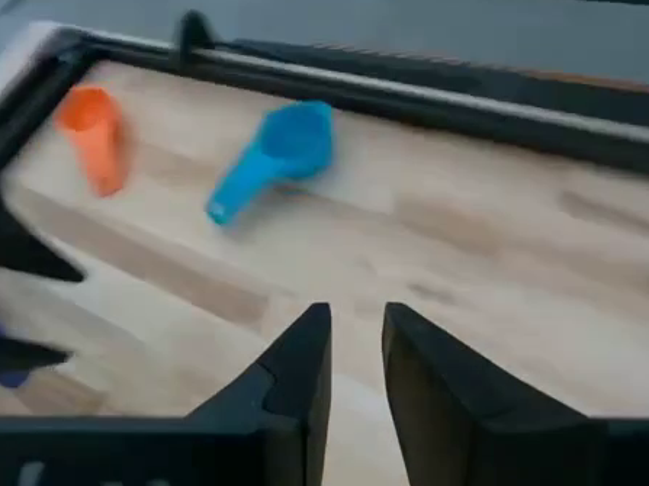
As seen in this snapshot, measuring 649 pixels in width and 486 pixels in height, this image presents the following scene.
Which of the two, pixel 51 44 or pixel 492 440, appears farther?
pixel 51 44

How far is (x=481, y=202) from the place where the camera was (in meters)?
0.387

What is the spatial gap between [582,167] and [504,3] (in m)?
1.657

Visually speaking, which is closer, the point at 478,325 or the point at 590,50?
the point at 478,325

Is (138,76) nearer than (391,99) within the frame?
No

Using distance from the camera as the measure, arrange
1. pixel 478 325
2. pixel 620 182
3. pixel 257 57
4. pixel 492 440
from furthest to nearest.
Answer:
pixel 257 57 → pixel 620 182 → pixel 478 325 → pixel 492 440

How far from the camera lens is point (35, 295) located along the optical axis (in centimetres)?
42.9

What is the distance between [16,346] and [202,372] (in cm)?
13.9

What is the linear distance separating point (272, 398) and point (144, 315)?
0.364 metres

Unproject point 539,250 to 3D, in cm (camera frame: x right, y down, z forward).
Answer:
(16.1, 0.5, 35.8)

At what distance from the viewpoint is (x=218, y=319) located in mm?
379

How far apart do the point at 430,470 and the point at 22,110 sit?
0.642 m

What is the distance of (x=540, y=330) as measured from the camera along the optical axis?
1.077 feet

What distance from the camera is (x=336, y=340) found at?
1.155 ft

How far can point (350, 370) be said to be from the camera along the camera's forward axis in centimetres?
33.9

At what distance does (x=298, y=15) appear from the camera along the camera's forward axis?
198.7 cm

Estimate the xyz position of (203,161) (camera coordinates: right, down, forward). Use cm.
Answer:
(-12.1, -8.1, 47.0)

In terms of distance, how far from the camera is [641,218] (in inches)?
13.97

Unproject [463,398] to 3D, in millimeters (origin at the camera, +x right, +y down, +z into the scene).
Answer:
(19, 21, 64)

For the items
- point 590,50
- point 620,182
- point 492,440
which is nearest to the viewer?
point 492,440

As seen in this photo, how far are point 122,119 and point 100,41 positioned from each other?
13.4 centimetres

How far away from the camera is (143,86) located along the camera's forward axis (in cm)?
55.1

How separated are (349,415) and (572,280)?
0.185 metres
